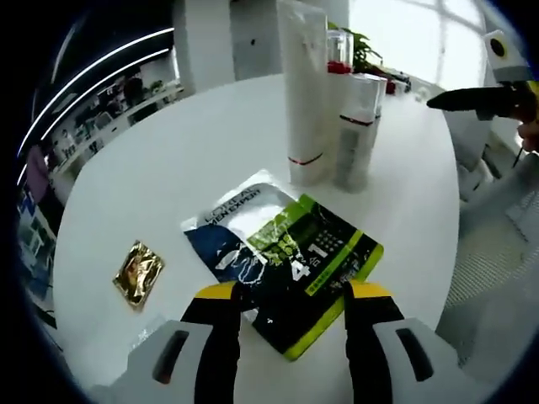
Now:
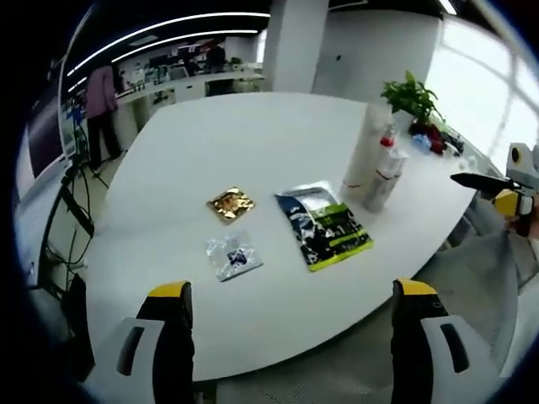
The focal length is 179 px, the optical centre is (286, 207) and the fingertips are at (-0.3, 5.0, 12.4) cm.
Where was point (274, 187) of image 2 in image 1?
[187, 217]
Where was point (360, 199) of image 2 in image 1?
[329, 177]
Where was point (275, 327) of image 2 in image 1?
out of view
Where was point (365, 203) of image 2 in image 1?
[340, 180]
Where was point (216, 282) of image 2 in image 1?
out of view
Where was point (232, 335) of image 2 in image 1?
out of view
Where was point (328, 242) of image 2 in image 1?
[302, 291]
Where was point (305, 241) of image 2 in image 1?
[256, 306]
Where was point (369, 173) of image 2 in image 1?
[329, 125]
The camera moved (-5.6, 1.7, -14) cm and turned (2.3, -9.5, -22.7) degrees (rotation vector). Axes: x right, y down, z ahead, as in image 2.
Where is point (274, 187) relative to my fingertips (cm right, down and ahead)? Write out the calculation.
Match in image 1: (187, 217)
Lens distortion: too large to triangulate
Depth by eye ≈ 32.9 cm
Right of the camera = (x - centre x) · depth / focal length = (274 - 286) · 32.9 / 179 = -2.2 cm
Down from the camera = (y - centre y) · depth / focal length = (187 - 207) · 32.9 / 179 = -3.7 cm
Offset = (right, down, depth) - fingertips = (-2.2, -3.7, 32.9) - (-0.3, 5.0, 12.4) = (-1.9, -8.7, 20.5) cm
Would closing now pinch that exact spot? no
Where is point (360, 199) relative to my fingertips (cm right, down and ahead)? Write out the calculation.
Match in image 1: (329, 177)
Lens distortion: small
With the camera's turn undone = (329, 177) rotated by (-2.3, 9.5, 22.7) degrees = (369, 209)
Parallax in y = 209 - 199 = 10 px
Pixels from centre = 209 - 207 = 2 px
Depth = (focal length · move down - pixels from centre · move ahead) / parallax = (179 · 1.7 - 2 · (-14)) / 10 = (304.3 - (-28)) / 10 = 332.3 / 10 = 33.2 cm
Right of the camera ≈ 14.5 cm
Down from the camera ≈ -1.5 cm
Offset = (right, down, depth) - fingertips = (14.5, -1.5, 33.2) - (-0.3, 5.0, 12.4) = (14.8, -6.5, 20.8) cm
Would closing now pinch that exact spot? no
